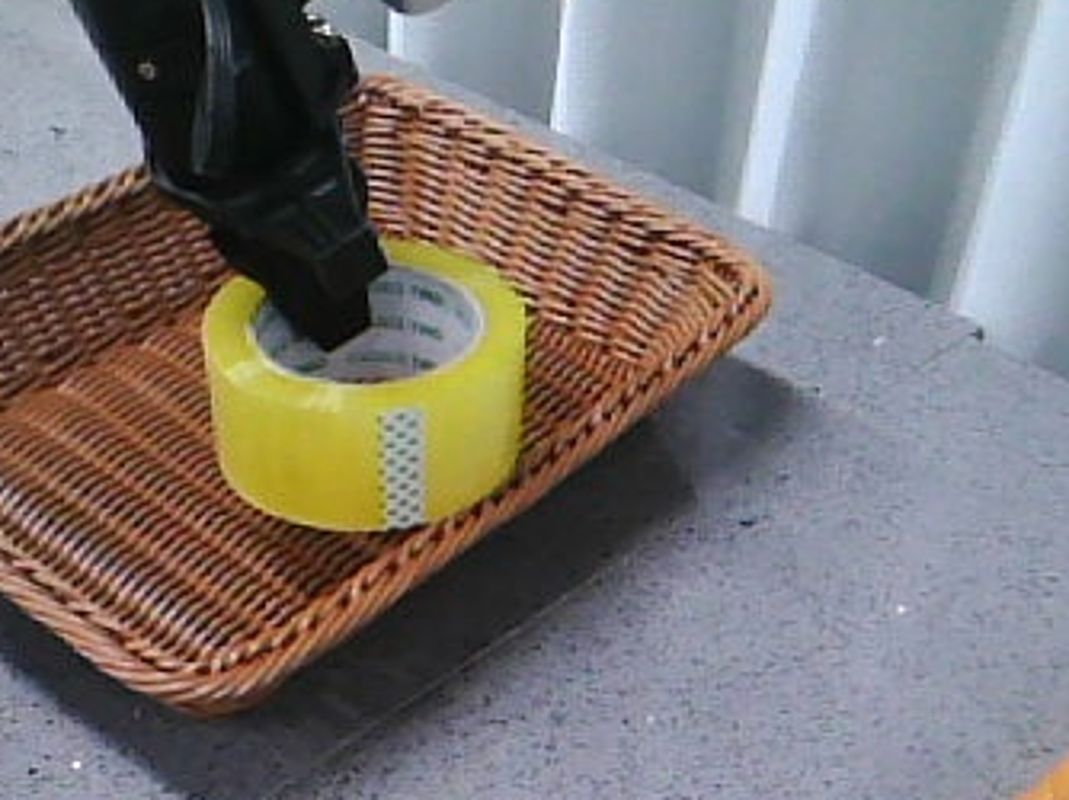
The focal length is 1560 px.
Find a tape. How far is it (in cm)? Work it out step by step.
Location: (388, 430)
Endpoints: (212, 408), (523, 367)
Size in the image = √((523 − 212)² + (408 − 367)²) = 314 px
Physical size ≈ 10.9 cm
Distance = focal length × physical size ÷ size in the image = 1560 × 10.9 ÷ 314 = 54.2 cm
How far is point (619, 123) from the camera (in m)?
0.87
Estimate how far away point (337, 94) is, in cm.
50.0
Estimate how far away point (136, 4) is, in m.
0.45
